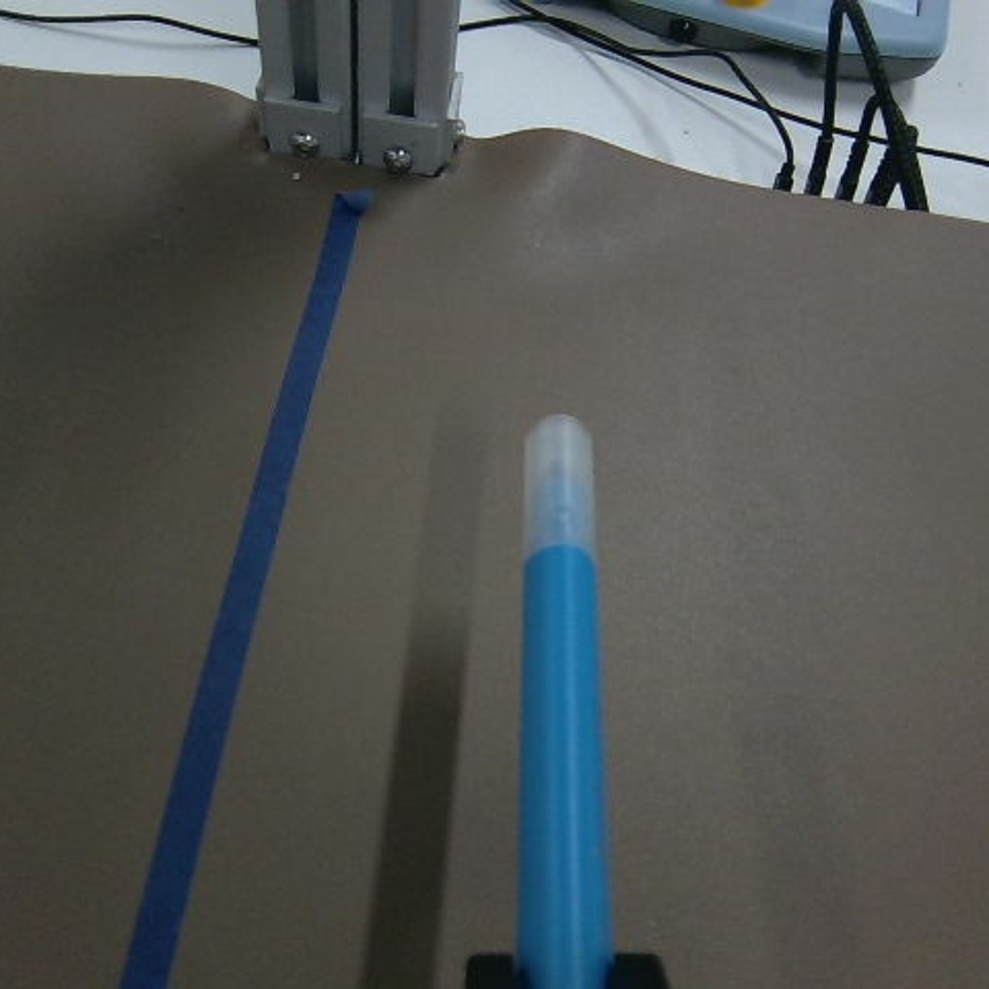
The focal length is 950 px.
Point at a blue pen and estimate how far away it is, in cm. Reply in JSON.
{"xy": [565, 932], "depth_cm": 14.8}
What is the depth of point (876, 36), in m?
0.551
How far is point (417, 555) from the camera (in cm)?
26.7
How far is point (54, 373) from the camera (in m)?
0.287
